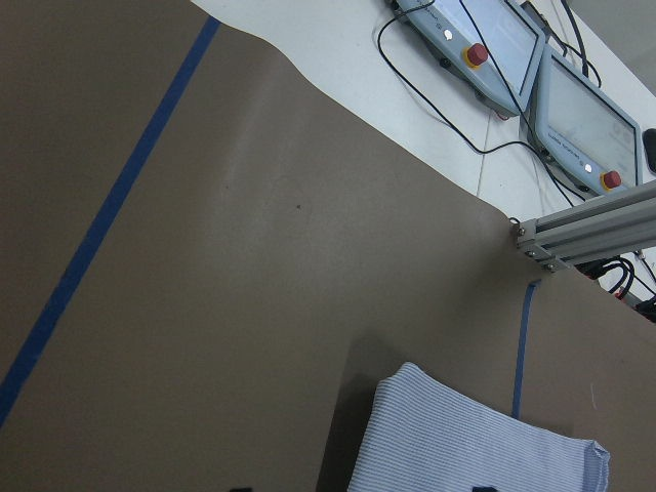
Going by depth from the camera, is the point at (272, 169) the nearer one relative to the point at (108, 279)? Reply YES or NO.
NO
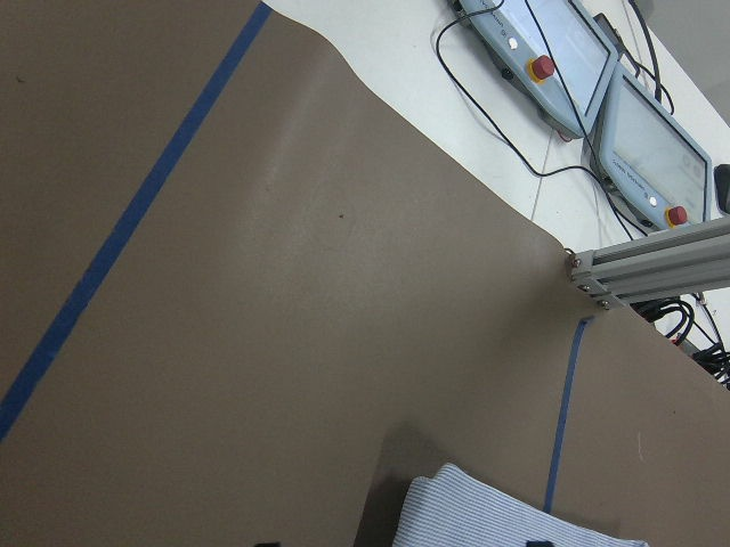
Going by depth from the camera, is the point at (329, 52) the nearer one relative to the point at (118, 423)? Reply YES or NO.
NO
